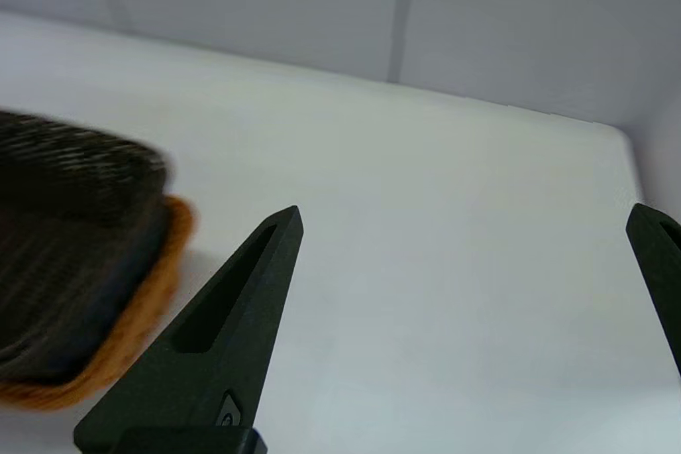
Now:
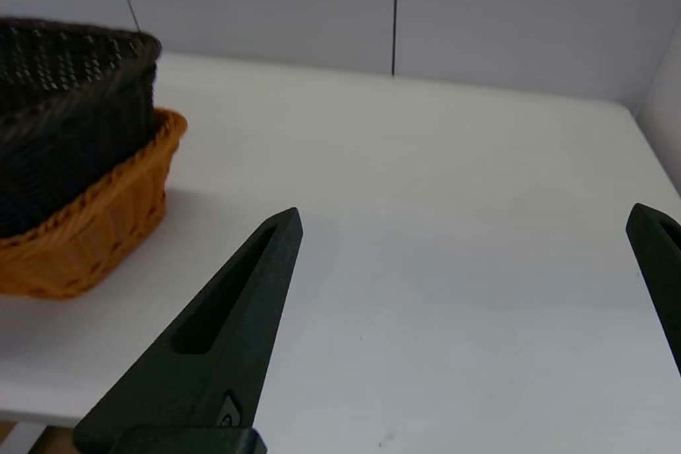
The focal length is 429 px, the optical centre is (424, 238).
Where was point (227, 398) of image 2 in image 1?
on the gripper
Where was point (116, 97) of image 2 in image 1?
[136, 237]
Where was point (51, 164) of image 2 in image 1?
[89, 319]
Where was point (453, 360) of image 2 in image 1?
[429, 451]
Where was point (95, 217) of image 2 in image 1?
[126, 340]
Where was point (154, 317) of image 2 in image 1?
hidden
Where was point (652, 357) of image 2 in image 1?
[587, 449]
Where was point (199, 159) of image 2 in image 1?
[202, 213]
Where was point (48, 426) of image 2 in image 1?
out of view
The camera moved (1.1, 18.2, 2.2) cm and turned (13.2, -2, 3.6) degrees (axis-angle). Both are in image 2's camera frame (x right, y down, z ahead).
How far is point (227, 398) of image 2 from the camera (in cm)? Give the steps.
In image 1: it moves with the camera, so can't triangulate
Estimated depth ≈ 7.7 cm
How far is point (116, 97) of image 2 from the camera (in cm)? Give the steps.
In image 1: (136, 237)
Lens distortion: small
Without the rotation = (136, 237) rotated by (-13.2, 2, -3.6) degrees = (152, 354)
Disparity in y = 354 - 97 = 257 px
Pixels from centre = 354 - 238 = 116 px
Depth = (focal length * move down - pixels from centre * move ahead) / disparity = (429 * 18.2 - 116 * 2.2) / 257 = (7807.8 - 255.2) / 257 = 7552.6 / 257 = 29.4 cm
